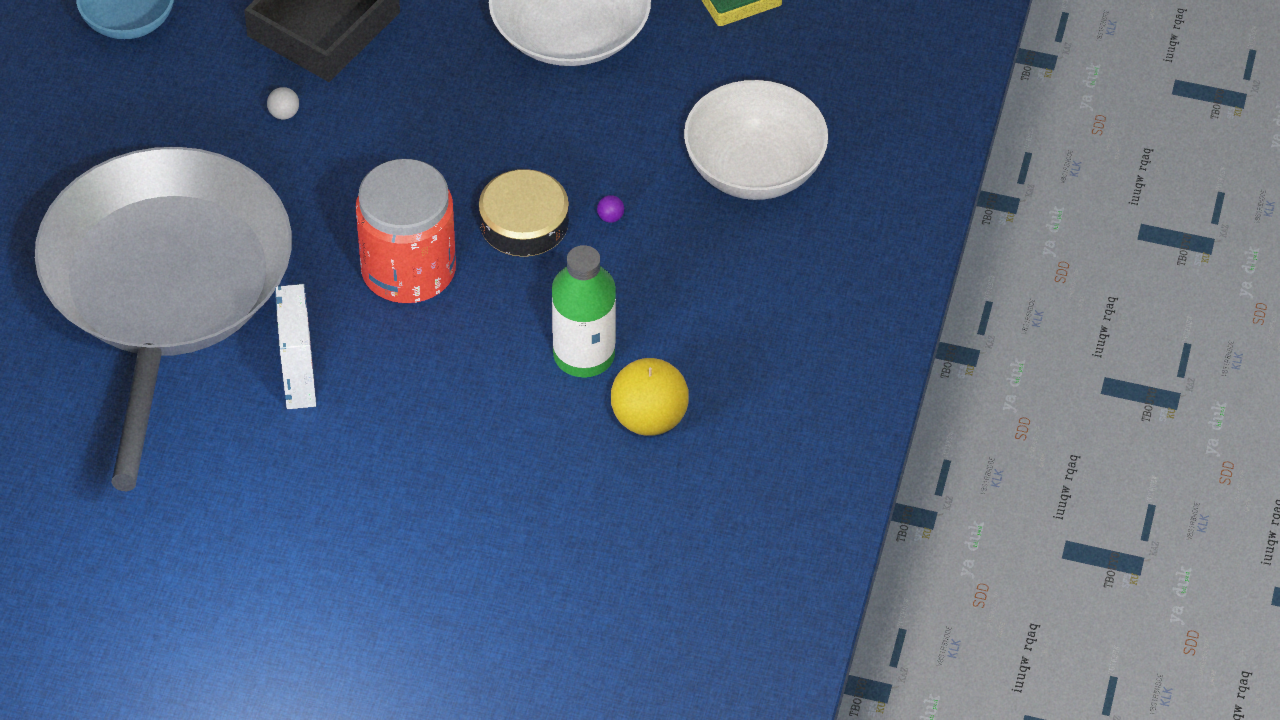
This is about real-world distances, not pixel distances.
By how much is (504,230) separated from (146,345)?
35.6 centimetres

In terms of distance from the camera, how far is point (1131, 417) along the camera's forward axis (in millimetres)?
4417

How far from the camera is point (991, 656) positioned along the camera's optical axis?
4.215m

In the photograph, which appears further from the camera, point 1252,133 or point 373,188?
point 1252,133

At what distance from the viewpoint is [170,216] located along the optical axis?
356.4 centimetres

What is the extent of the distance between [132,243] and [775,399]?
0.633 meters

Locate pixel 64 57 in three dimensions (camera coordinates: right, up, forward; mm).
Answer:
(-569, 299, 3689)

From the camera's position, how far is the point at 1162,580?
427.9 centimetres

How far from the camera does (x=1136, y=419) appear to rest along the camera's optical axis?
441.5cm

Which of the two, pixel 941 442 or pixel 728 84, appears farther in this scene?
pixel 941 442

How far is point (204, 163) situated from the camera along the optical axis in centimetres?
356.3

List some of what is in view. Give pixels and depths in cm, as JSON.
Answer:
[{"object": "bottle", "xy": [583, 315], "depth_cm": 338.3}, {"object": "pan", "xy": [161, 262], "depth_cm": 353.1}]

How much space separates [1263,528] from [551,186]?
117.4 centimetres

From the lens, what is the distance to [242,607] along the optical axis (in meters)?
3.304

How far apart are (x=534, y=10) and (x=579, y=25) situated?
49 mm

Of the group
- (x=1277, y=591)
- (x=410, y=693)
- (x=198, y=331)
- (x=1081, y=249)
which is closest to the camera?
(x=410, y=693)

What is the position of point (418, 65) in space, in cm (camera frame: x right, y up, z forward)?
(-21.9, 29.1, 368.7)

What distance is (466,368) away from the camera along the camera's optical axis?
3464mm
